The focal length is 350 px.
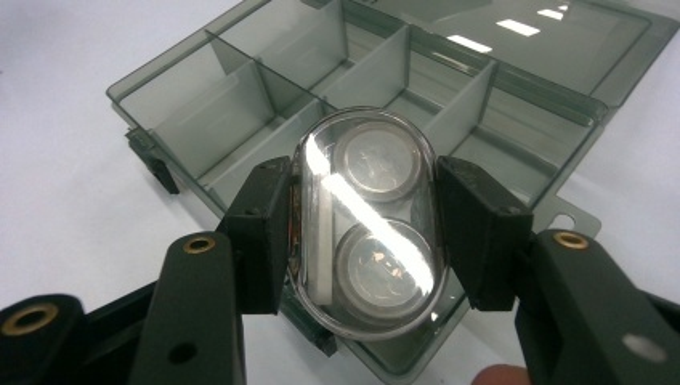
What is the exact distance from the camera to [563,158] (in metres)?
0.17

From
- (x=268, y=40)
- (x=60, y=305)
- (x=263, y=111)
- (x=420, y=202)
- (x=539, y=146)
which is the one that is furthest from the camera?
(x=268, y=40)

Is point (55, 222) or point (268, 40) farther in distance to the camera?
point (268, 40)

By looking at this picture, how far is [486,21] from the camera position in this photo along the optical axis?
23.1 centimetres

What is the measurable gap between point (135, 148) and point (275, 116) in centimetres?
7.6

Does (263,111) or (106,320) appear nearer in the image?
(106,320)

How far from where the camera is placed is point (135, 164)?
0.675 feet

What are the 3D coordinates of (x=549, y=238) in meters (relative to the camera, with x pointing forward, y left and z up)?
(0.069, -0.042, -0.009)

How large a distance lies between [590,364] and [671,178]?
0.16 m

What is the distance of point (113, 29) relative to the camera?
29.0cm

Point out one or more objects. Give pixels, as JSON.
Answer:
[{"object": "clear oval blister pack", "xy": [369, 220]}]

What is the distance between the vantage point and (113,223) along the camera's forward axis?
0.19m

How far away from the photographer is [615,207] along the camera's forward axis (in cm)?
15.5

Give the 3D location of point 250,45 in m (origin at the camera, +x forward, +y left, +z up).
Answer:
(0.218, 0.056, 0.092)

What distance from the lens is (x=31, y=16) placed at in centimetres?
31.7

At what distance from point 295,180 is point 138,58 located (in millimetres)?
241

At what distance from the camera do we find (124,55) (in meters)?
0.27
